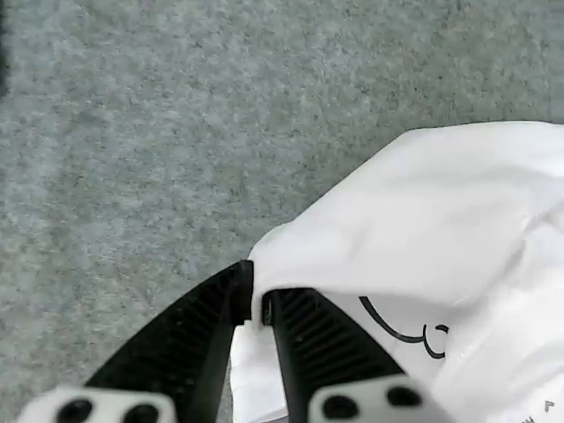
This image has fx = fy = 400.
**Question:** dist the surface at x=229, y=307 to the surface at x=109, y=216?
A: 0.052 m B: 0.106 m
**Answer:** B: 0.106 m

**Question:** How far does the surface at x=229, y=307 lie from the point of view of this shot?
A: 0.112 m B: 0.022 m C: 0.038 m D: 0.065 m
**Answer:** A: 0.112 m

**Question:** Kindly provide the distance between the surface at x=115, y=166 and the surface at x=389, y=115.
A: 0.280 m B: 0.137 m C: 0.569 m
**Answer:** B: 0.137 m

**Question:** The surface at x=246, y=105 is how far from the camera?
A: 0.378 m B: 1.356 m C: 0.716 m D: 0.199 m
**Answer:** D: 0.199 m

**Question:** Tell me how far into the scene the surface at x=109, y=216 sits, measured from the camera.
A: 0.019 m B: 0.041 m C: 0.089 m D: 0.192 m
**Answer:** D: 0.192 m

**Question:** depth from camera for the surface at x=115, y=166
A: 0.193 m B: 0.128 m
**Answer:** A: 0.193 m

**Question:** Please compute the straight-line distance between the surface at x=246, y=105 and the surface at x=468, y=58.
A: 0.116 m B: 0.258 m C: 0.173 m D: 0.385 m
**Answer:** A: 0.116 m

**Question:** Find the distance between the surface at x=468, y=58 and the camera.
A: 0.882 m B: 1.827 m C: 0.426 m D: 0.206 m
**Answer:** D: 0.206 m

